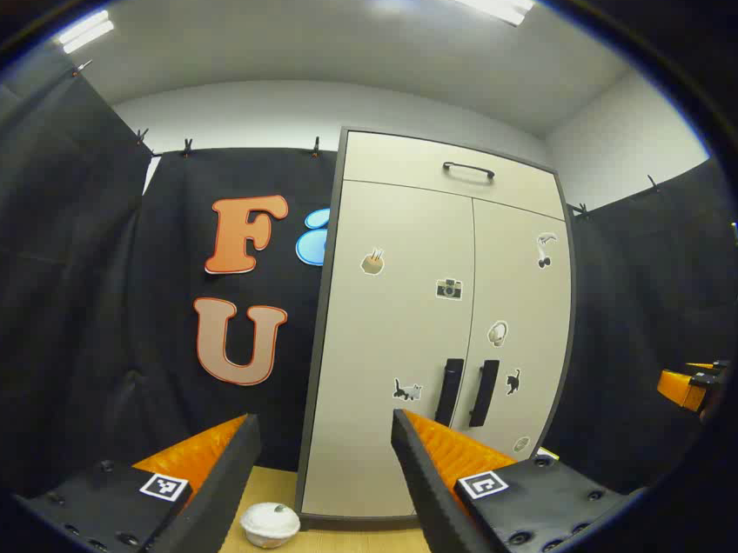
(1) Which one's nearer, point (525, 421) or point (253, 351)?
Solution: point (525, 421)
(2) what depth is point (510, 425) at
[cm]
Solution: 46.7 centimetres
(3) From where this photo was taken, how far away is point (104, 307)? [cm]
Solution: 63.0 centimetres
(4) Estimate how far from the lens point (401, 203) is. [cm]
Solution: 51.6 centimetres
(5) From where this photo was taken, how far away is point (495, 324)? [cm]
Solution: 48.8 centimetres
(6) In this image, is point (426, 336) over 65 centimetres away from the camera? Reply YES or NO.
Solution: NO
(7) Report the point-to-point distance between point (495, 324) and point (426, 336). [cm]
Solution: 14.4 centimetres
